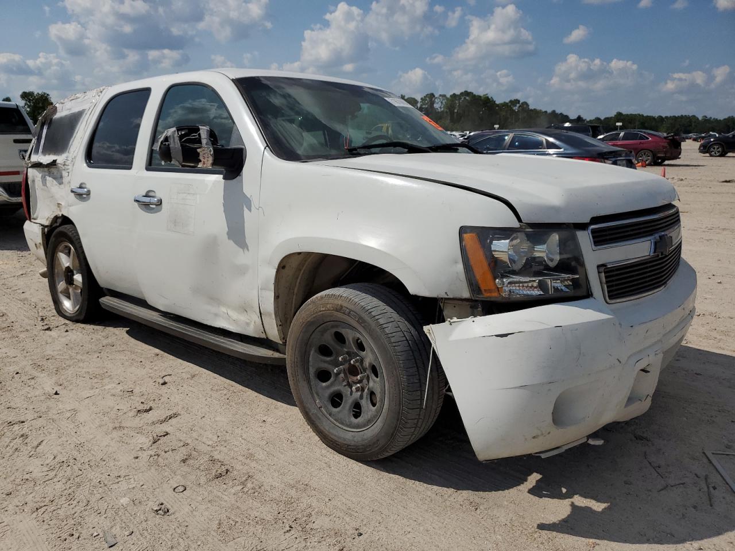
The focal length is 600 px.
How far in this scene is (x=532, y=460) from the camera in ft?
9.59

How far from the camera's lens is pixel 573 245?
7.76 ft

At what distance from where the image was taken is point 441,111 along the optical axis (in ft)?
256

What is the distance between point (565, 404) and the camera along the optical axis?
233cm

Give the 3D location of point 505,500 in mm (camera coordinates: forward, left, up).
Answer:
(2588, -592, -970)

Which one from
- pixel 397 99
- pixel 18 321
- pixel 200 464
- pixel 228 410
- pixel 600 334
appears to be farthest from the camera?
pixel 18 321

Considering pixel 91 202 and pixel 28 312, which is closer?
pixel 91 202

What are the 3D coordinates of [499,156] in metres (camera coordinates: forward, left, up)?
(3.49, -0.77, 0.69)

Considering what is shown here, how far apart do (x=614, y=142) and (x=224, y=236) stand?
968 inches

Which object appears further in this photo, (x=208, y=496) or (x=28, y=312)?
(x=28, y=312)

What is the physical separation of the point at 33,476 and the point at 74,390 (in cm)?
103

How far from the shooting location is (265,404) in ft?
11.6

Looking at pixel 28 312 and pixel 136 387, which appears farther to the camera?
pixel 28 312

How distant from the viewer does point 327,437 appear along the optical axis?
293 cm

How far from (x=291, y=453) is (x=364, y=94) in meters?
2.28

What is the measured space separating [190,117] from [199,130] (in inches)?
18.2

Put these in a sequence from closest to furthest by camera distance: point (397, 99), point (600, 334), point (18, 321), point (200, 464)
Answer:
point (600, 334) < point (200, 464) < point (397, 99) < point (18, 321)

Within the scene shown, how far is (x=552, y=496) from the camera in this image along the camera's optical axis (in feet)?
8.57

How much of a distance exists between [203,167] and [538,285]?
1.89 m

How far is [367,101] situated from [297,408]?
77.0 inches

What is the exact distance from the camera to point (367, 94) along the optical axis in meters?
3.95

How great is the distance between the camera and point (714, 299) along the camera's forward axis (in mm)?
5324

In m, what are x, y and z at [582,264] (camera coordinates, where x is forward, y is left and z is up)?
(2.36, -0.84, 0.04)
